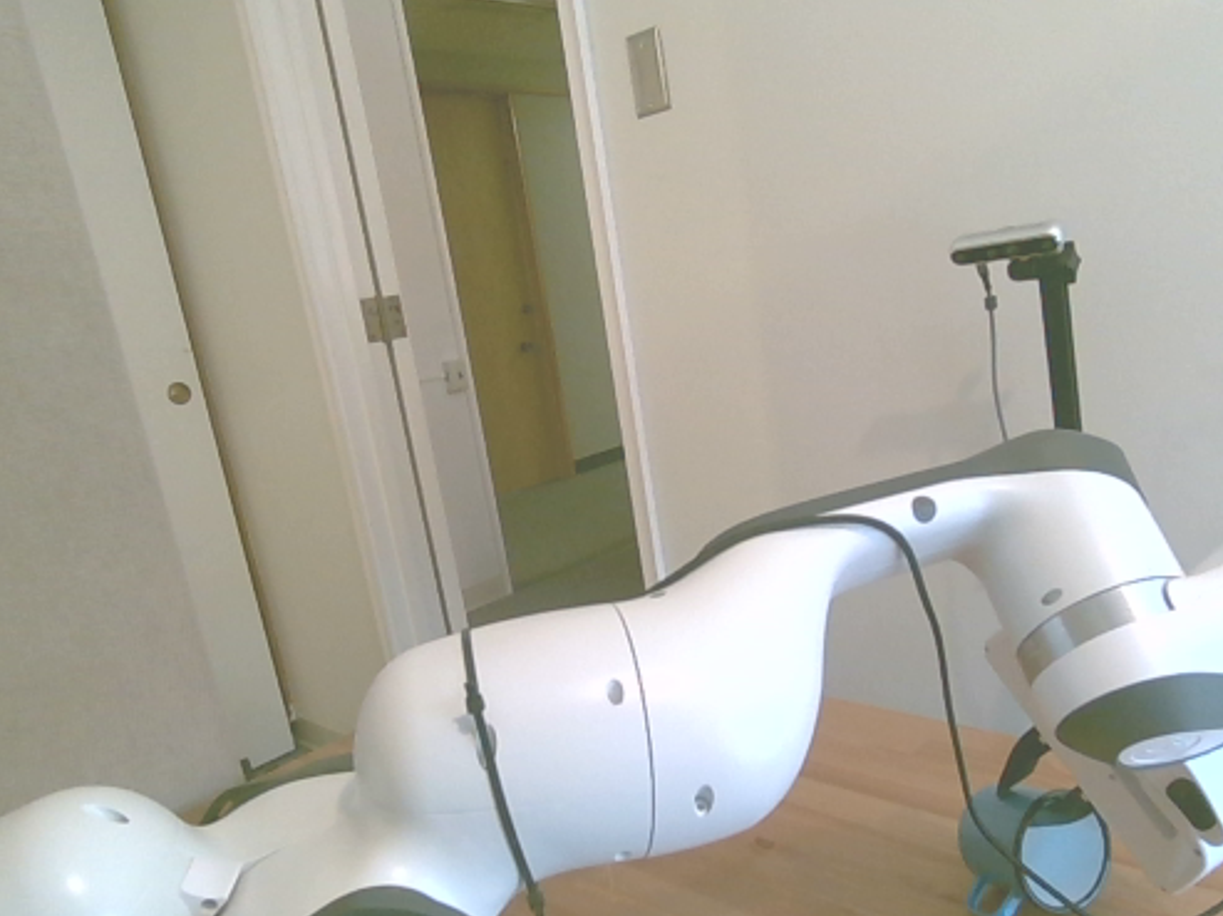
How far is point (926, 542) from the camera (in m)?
0.506
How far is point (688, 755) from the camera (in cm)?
37.3
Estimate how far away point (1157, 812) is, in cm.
60.5
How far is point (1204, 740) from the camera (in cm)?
47.3
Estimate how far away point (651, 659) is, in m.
0.383
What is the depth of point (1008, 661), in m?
0.680
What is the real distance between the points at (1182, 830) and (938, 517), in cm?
26.8
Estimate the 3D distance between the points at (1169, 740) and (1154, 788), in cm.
13.8
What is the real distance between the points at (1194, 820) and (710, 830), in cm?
32.7
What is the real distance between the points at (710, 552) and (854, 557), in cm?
7.2
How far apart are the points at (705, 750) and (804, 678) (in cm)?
5.5
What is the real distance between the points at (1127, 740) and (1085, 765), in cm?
19.8
